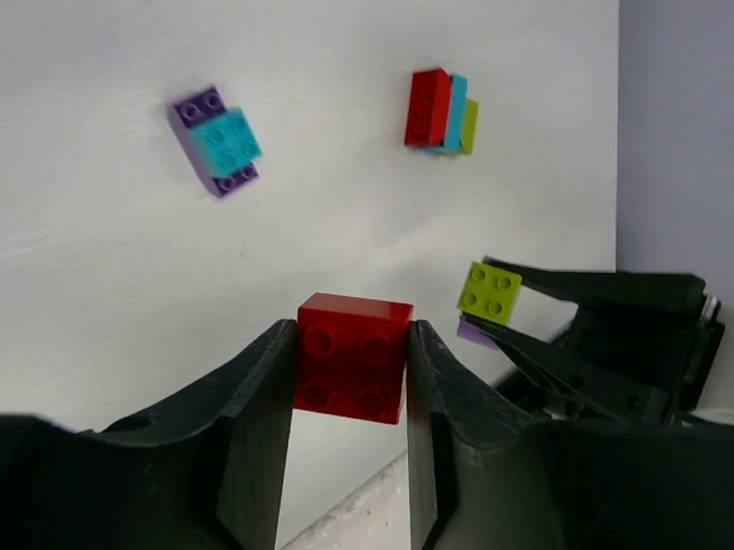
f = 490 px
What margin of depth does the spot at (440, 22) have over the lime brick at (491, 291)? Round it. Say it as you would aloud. fourteen centimetres
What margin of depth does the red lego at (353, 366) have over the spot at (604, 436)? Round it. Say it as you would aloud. ten centimetres
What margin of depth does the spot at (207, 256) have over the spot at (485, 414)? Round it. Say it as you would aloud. twenty-five centimetres
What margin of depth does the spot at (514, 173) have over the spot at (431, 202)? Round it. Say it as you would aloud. eight centimetres
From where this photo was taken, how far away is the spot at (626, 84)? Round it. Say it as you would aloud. seventy centimetres
